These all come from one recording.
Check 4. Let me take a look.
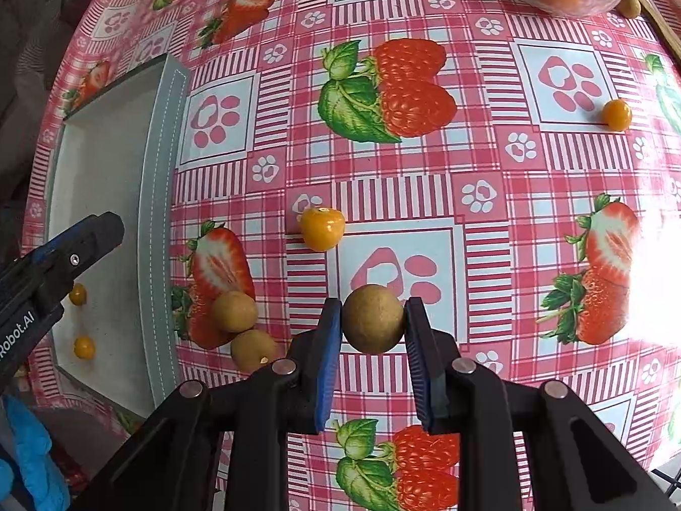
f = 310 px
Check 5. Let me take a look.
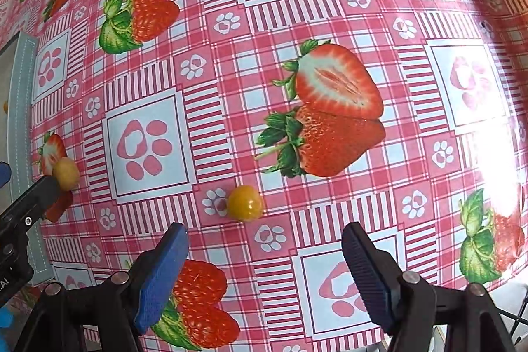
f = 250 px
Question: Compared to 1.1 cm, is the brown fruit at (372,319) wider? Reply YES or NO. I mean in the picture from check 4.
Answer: YES

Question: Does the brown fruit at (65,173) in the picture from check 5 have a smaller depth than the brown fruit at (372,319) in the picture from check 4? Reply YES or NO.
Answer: NO

